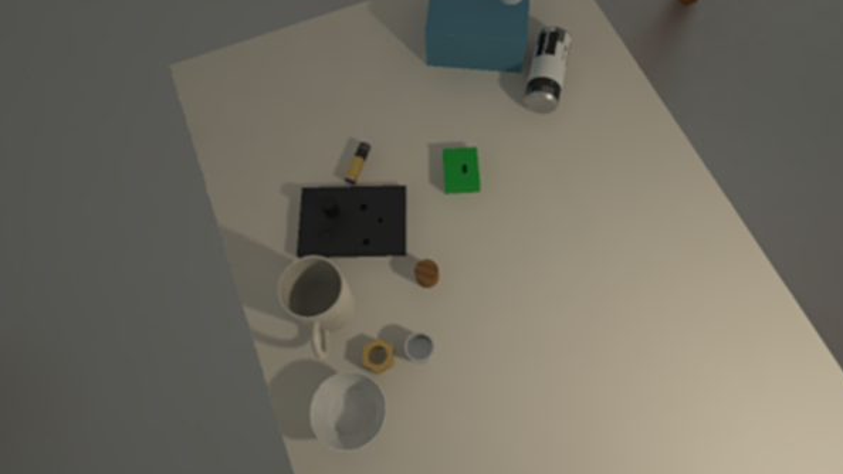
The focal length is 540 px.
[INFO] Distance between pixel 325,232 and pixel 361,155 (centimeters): 13
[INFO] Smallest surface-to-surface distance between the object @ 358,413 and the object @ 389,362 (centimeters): 2
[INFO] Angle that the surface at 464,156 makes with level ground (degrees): 1
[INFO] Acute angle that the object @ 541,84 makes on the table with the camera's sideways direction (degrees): 75
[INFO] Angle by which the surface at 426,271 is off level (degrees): 1
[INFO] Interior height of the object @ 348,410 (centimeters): 4
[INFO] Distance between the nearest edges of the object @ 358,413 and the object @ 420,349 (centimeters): 5
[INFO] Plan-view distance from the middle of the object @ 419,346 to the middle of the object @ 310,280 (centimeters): 14
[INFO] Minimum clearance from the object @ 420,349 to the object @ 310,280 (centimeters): 8
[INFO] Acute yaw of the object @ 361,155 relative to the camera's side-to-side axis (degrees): 71
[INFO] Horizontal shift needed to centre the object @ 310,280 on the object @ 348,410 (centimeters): 14
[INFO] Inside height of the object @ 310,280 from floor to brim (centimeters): 10
